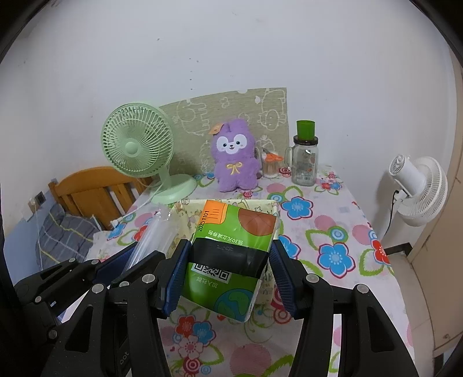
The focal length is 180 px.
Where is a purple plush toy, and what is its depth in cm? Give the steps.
Pixel: (232, 148)
Endpoints: (214, 158), (254, 152)
Size in the image = √((254 − 214)² + (158 − 152)²) = 40 px
Physical size ≈ 12.0 cm
Distance from the camera = focal length × physical size / size in the image = 180 × 12.0 / 40 = 54.0 cm
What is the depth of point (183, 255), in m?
0.10
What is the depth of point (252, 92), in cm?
48.5
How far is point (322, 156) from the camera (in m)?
0.57
